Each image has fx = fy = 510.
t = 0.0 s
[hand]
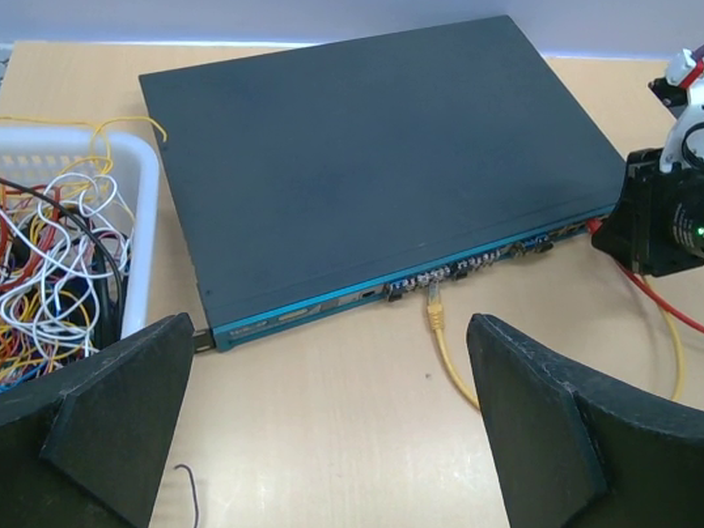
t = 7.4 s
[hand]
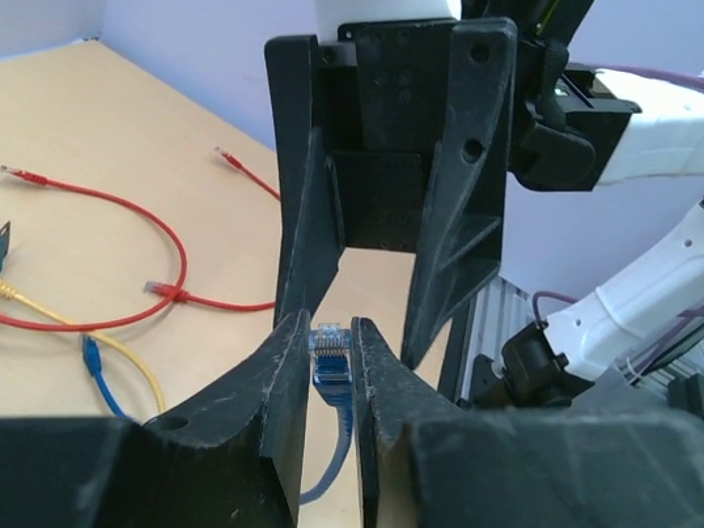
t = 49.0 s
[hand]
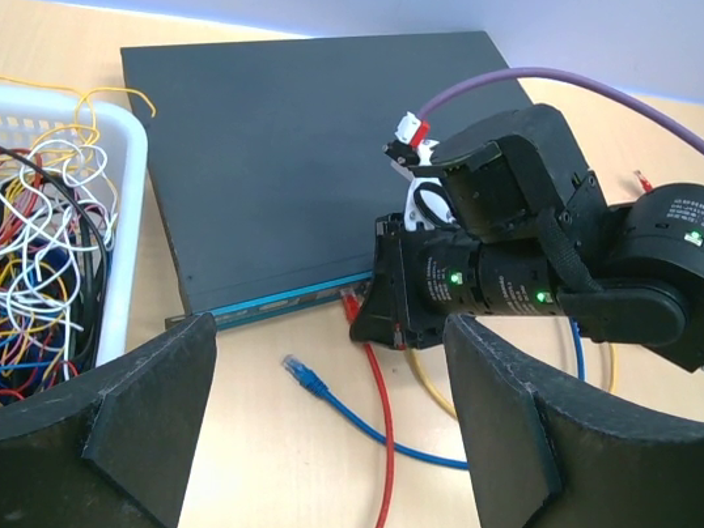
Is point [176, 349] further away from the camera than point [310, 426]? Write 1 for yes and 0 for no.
0

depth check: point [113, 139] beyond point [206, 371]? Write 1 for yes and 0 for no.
1

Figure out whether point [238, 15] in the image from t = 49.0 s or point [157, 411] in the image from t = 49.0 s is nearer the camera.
point [157, 411] in the image from t = 49.0 s

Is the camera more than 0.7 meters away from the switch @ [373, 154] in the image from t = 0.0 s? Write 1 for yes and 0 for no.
0

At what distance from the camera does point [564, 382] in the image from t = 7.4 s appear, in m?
0.510 meters

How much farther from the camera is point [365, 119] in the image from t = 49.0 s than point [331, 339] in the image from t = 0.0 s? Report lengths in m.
0.081 meters

